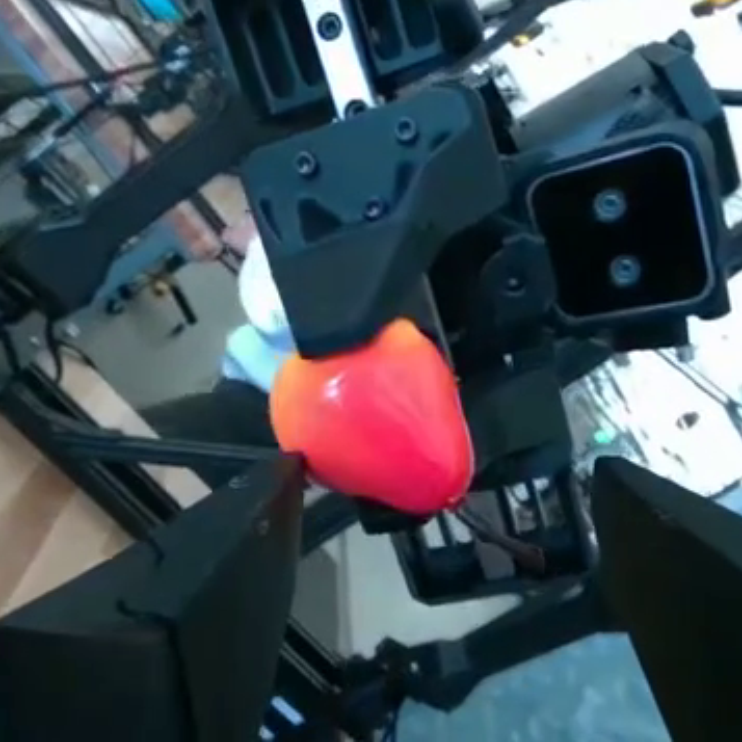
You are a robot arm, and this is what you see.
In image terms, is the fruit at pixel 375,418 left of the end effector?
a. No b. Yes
b
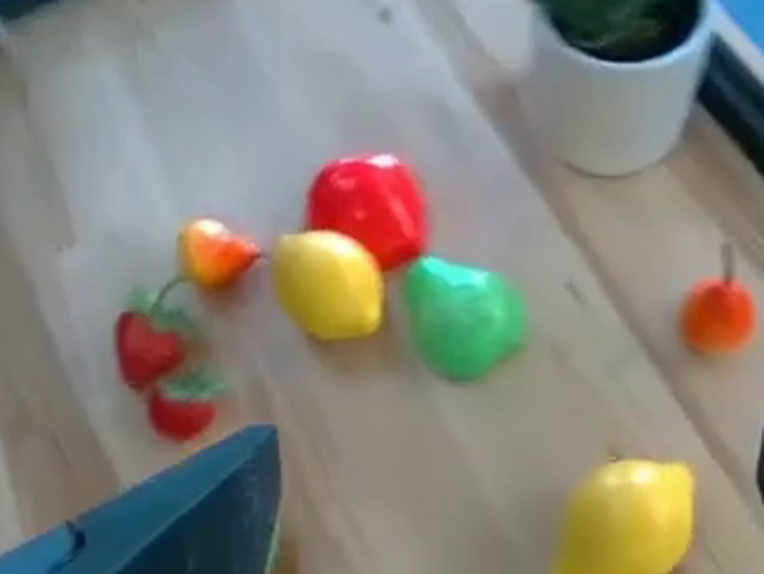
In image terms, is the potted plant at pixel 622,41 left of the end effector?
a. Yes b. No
b
